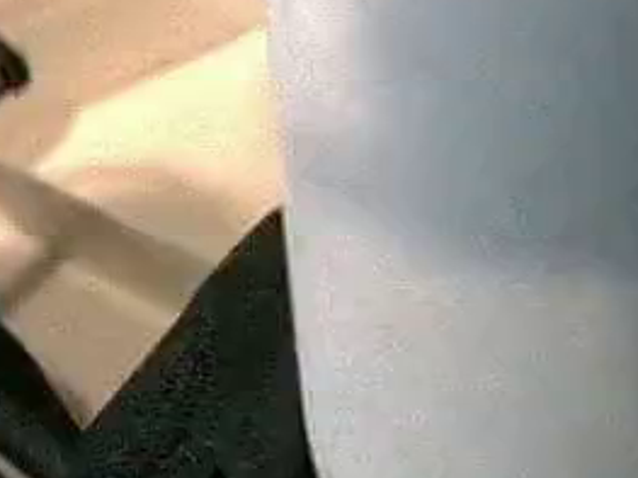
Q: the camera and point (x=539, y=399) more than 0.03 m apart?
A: Yes
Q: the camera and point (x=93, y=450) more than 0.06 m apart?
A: Yes
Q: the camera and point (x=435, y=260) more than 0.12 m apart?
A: No
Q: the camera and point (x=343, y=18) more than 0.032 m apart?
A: Yes
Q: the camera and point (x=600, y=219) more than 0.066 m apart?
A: No
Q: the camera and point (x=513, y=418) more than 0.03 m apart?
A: Yes
